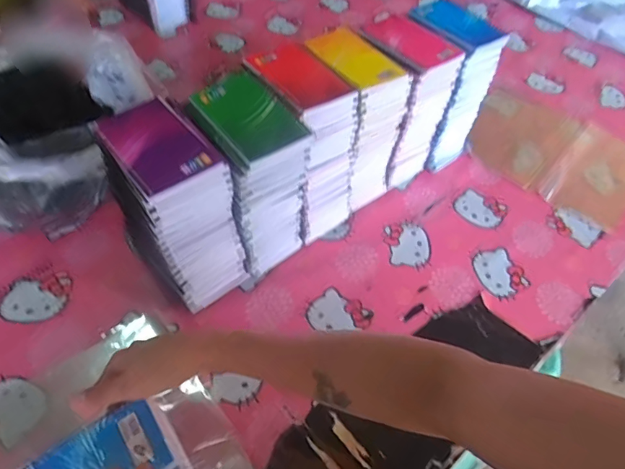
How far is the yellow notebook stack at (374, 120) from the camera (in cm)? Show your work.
Endpoints: (336, 28), (382, 195)
Physical span ≈ 25.6 cm
Span in pixels = √((382 - 336)² + (195 - 28)²) = 173 px
Focal length ≈ 470 px
Distance from the camera = focal length × physical span / span in pixels = 470 × 25.6 / 173 = 69.5 cm
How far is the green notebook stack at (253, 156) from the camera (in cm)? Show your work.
Endpoints: (226, 74), (297, 251)
Physical span ≈ 24.3 cm
Span in pixels = √((297 - 226)² + (251 - 74)²) = 191 px
Distance from the camera = focal length × physical span / span in pixels = 470 × 24.3 / 191 = 59.8 cm
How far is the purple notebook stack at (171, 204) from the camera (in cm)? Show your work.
Endpoints: (143, 104), (212, 302)
Physical span ≈ 25.3 cm
Span in pixels = √((212 - 143)² + (302 - 104)²) = 210 px
Distance from the camera = focal length × physical span / span in pixels = 470 × 25.3 / 210 = 56.6 cm
